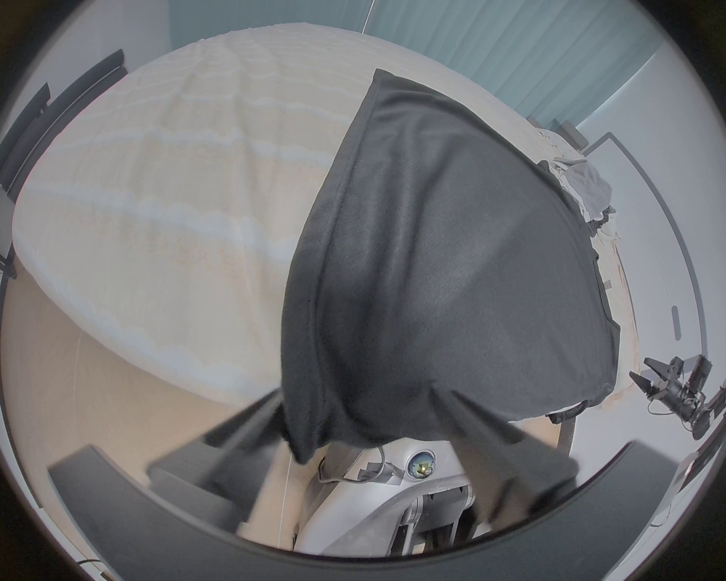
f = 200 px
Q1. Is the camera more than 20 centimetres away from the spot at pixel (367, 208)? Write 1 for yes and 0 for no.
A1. 0

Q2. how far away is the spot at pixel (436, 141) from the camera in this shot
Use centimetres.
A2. 17

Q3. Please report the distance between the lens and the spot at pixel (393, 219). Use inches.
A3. 5

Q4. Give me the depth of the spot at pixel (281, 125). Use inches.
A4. 5

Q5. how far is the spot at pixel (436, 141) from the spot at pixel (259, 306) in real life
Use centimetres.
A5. 22

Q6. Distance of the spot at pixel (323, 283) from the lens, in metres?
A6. 0.10

